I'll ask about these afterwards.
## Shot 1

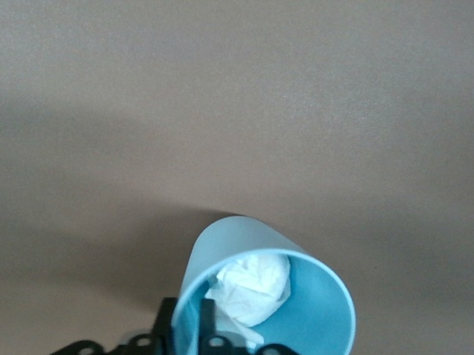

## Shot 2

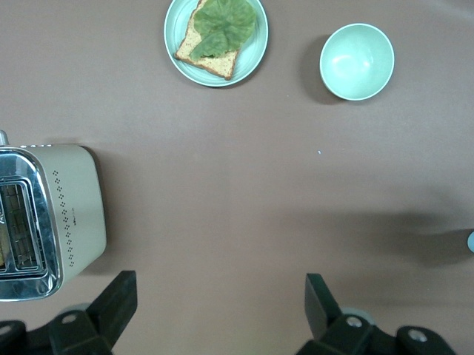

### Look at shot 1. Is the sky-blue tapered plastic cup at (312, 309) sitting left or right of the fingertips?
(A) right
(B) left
A

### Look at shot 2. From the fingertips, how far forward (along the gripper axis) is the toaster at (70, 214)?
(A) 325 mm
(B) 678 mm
A

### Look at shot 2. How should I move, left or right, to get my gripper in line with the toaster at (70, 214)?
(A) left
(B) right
A

